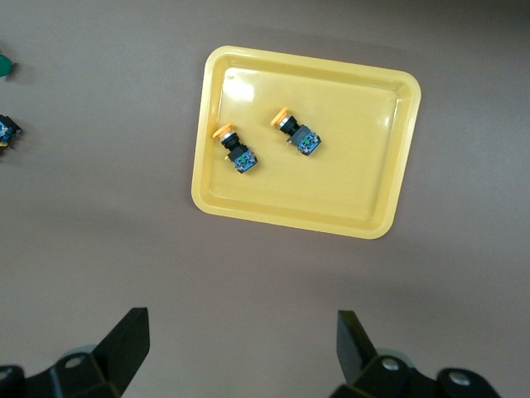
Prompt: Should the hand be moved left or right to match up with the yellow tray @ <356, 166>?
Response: right

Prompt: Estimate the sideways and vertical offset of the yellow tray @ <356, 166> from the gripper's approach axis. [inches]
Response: right: 6.5in; up: 2.9in

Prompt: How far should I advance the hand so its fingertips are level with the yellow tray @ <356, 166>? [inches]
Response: 15.1in

